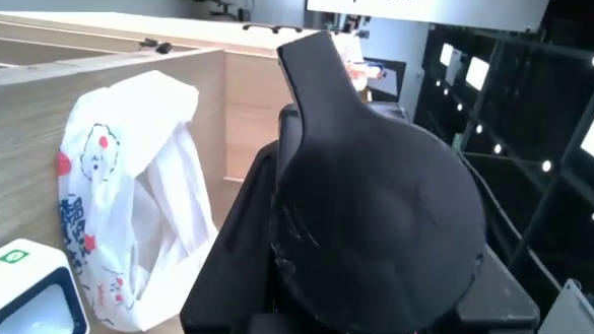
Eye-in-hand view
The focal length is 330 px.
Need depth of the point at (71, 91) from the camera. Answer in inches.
About 14.2 inches
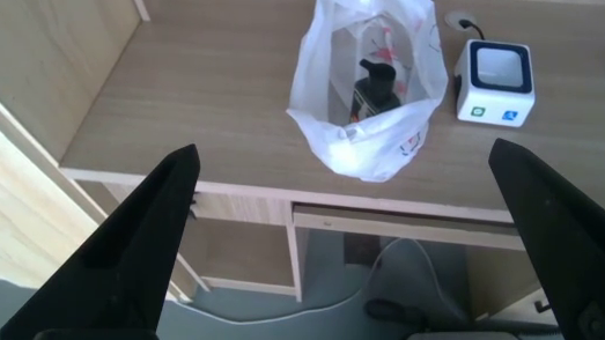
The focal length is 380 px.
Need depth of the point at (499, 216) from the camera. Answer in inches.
About 19.3 inches
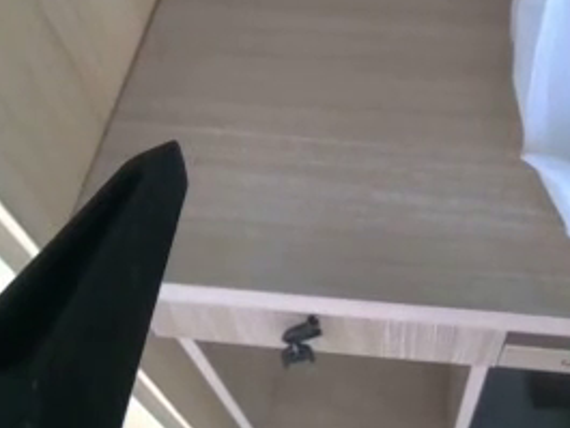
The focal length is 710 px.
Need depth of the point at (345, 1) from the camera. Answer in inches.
About 24.4 inches
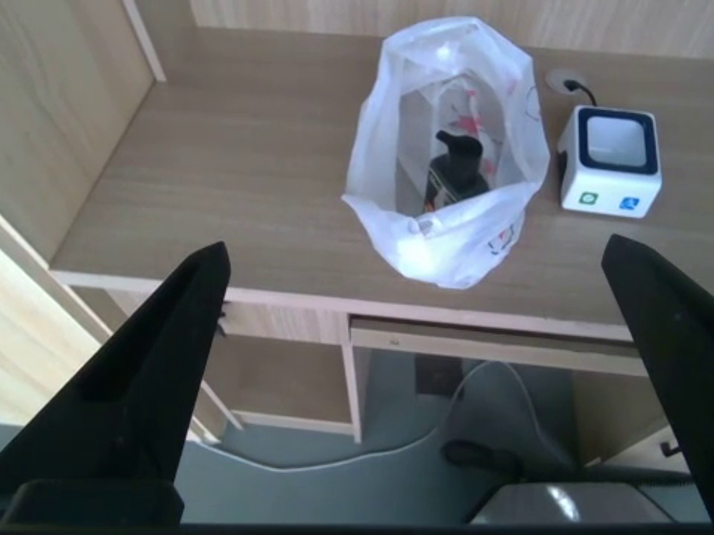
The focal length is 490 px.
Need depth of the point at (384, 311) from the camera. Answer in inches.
About 19.7 inches
